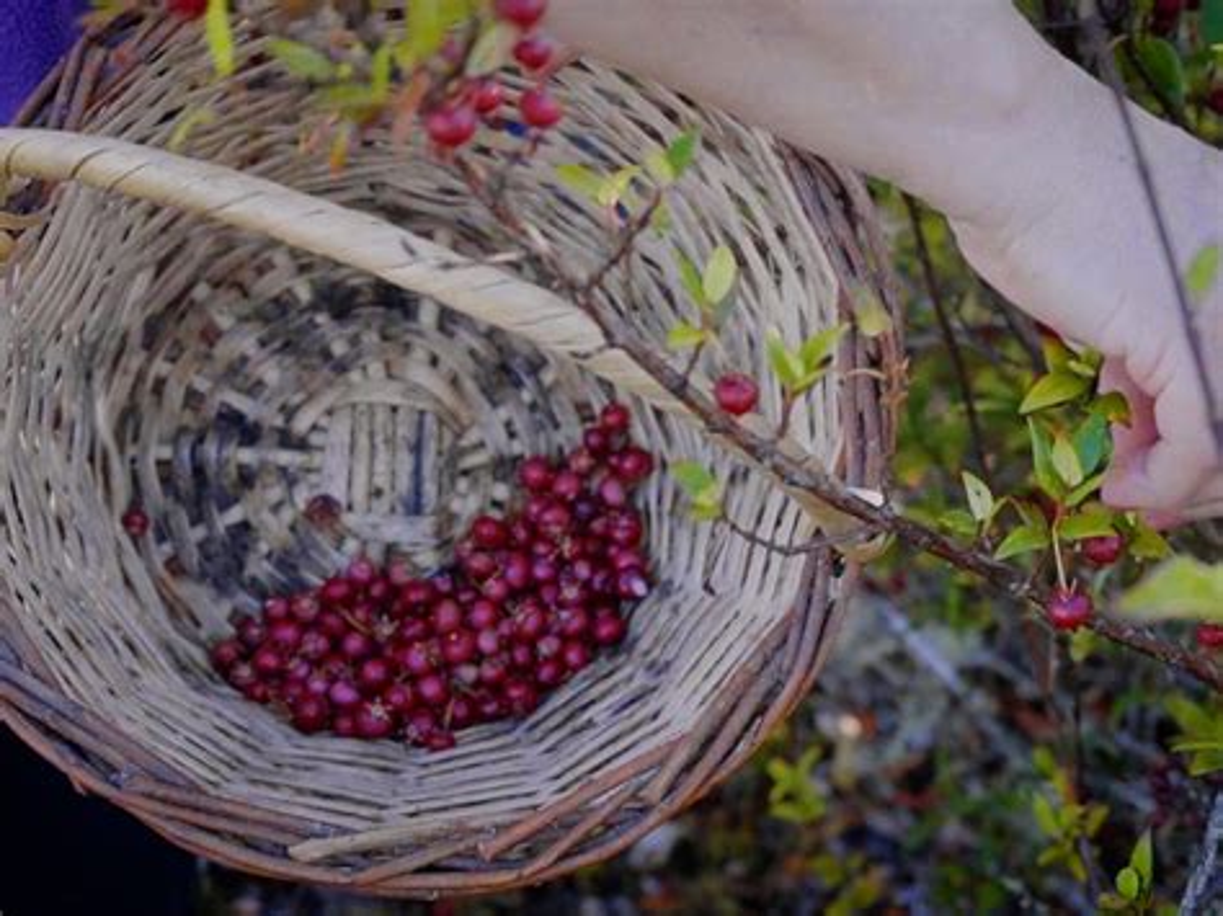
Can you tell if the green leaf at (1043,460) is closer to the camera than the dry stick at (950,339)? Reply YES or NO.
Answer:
YES
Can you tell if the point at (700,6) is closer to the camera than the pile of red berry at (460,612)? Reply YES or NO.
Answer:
YES
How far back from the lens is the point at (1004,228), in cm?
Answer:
From the lens, the point at (1004,228) is about 73.7 centimetres away.
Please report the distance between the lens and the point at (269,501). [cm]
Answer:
The range from the camera to the point at (269,501) is 97.5 centimetres.
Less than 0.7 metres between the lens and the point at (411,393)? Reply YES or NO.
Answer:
NO
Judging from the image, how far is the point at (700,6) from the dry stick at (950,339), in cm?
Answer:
Measured point to point, the point at (700,6) and the dry stick at (950,339) are 21.7 centimetres apart.
